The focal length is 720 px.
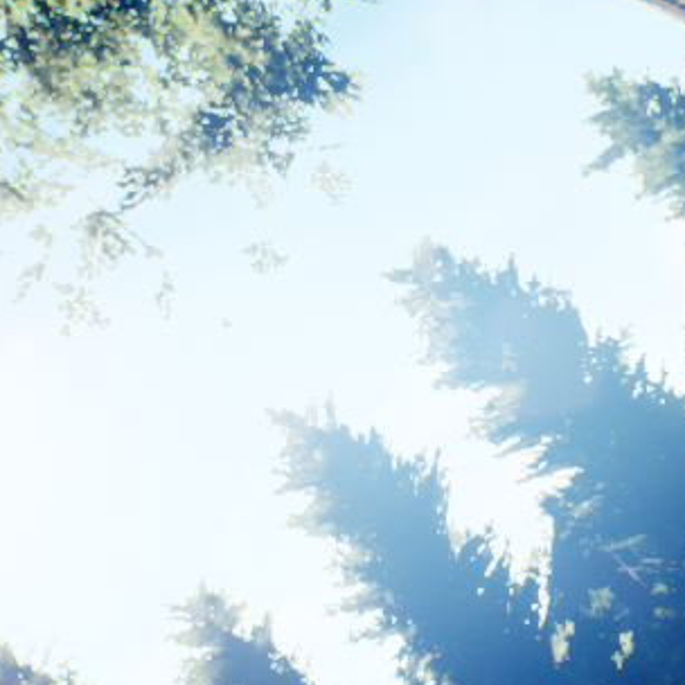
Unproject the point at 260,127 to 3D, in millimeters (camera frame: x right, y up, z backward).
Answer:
(-1325, 3594, -12476)

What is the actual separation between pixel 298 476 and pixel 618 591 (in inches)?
1120

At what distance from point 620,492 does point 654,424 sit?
1.42m

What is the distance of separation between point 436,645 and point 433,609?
0.73m

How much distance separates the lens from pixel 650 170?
16284mm

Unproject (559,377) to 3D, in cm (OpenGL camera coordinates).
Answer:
(464, -77, -1490)

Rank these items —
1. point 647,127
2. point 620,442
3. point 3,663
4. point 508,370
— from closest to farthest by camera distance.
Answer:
1. point 620,442
2. point 508,370
3. point 647,127
4. point 3,663

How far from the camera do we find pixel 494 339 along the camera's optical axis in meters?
16.0

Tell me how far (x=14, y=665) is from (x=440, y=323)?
1441 centimetres

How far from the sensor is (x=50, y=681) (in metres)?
19.7

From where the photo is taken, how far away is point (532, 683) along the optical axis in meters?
13.9

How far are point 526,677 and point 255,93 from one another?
11.7 m

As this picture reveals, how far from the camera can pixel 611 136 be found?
17.4 m

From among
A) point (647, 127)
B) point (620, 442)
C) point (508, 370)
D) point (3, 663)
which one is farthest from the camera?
point (3, 663)

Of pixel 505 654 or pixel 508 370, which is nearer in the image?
pixel 505 654

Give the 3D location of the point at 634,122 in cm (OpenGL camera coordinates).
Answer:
(703, 521, -1697)

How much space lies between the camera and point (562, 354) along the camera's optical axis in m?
15.4

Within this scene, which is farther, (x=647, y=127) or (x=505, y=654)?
(x=647, y=127)

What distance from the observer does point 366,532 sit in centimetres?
1671

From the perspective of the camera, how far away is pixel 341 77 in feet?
33.3

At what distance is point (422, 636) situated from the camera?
46.7 feet

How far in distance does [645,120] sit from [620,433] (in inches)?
325
